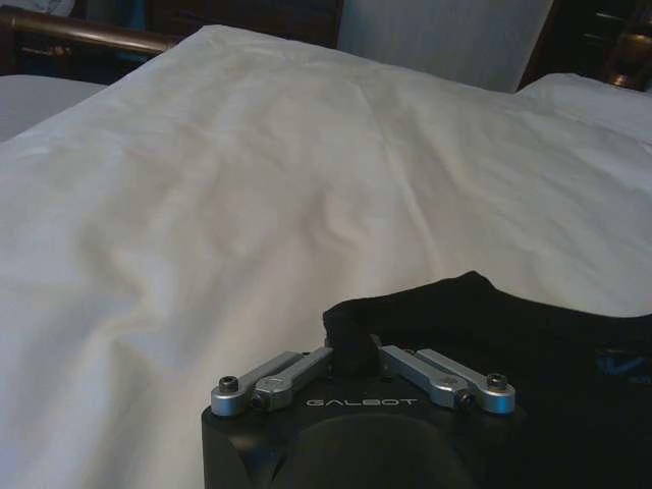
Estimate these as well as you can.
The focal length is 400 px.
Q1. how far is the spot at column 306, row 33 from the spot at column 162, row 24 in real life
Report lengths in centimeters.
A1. 84.7 centimeters

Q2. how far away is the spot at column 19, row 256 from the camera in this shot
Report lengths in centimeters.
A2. 22.7 centimeters

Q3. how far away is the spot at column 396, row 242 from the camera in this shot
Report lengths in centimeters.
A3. 31.7 centimeters

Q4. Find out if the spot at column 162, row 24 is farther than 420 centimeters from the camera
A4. nope

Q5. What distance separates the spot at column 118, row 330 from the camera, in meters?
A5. 0.200 meters

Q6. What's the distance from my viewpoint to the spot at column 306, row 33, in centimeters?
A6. 244.2 centimeters

